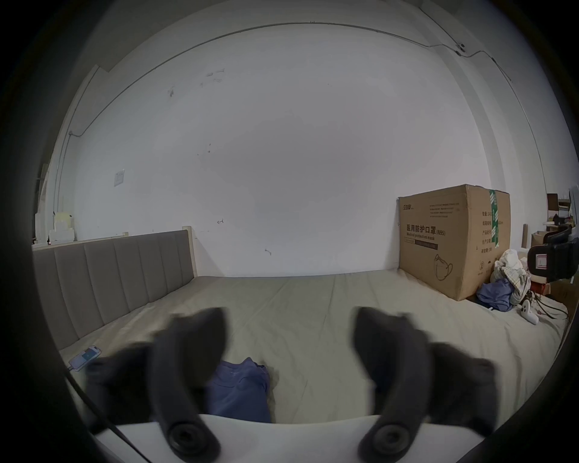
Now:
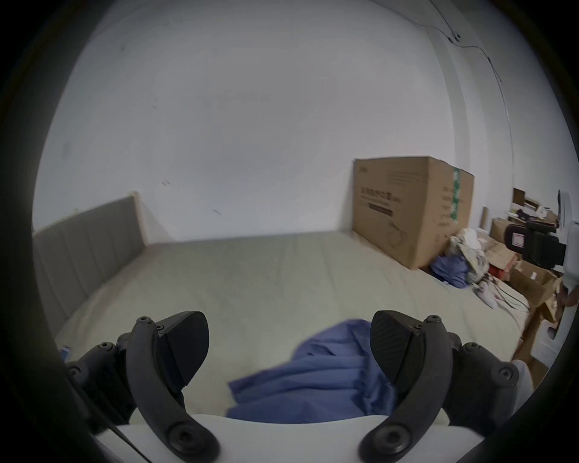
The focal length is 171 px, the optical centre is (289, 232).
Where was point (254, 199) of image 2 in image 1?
[304, 240]
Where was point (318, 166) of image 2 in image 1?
[364, 207]
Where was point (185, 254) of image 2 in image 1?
[236, 288]
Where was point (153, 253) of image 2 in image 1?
[202, 284]
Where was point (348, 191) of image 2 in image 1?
[394, 229]
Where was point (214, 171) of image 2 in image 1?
[266, 213]
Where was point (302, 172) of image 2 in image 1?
[349, 213]
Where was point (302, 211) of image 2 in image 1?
[350, 252]
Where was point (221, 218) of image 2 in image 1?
[272, 258]
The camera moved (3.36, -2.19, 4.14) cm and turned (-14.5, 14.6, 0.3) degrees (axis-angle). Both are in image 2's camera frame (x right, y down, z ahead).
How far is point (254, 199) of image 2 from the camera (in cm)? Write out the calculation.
Match in image 1: (304, 240)
Lens distortion: small
With the camera's turn undone = (304, 240) rotated by (14.5, -14.6, -0.3) degrees = (260, 196)
Parallax in x = 260 - 254 = 6 px, too small to triangulate
Estimated depth ≈ 103.1 cm
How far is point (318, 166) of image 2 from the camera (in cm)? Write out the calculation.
Match in image 1: (364, 207)
Lens distortion: small
With the camera's turn undone = (364, 207) rotated by (14.5, -14.6, -0.3) degrees = (319, 163)
Parallax in y = 163 - 166 = -3 px, too small to triangulate
Estimated depth ≈ 103.4 cm
